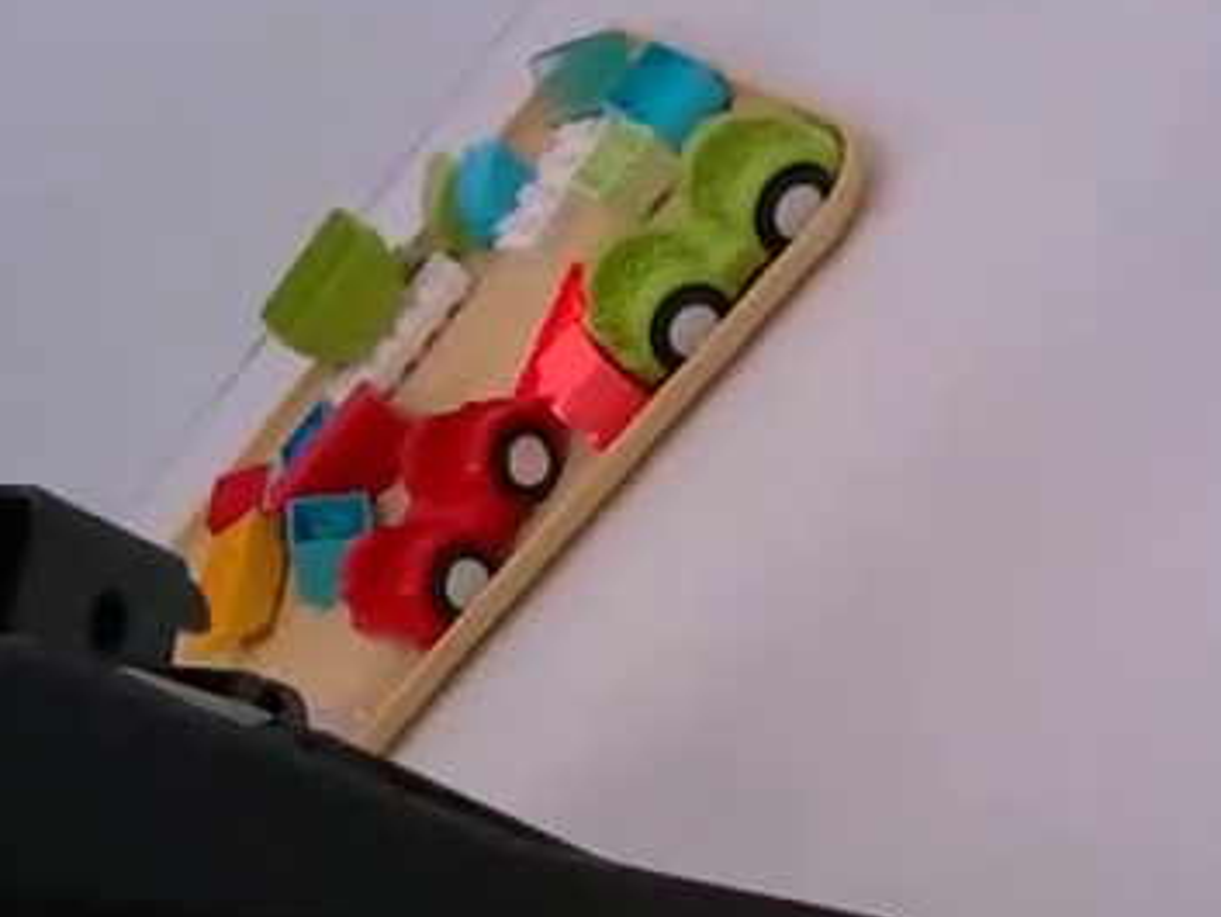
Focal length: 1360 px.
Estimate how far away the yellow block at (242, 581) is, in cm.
60.0
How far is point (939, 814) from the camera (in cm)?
29.7
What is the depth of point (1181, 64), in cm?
35.6
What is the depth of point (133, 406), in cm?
78.3
